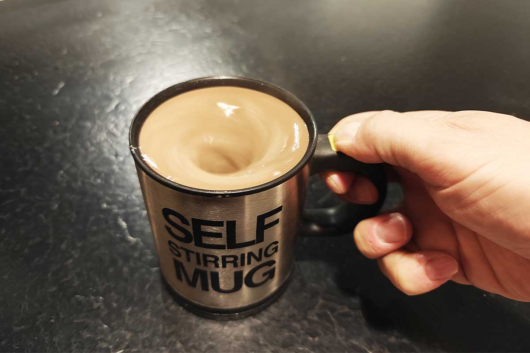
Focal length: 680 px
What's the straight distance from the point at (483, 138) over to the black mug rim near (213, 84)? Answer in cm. Roughly 13.4 centimeters.
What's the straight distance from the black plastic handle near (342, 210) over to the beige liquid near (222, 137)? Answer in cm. Roughly 7.5 centimeters.
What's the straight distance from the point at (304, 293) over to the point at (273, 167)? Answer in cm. Roughly 8.5 centimeters.
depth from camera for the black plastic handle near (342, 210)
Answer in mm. Depth: 358 millimeters.
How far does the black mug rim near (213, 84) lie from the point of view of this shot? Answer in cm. 34.4 centimeters, roughly.
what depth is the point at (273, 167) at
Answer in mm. That's 308 millimeters.
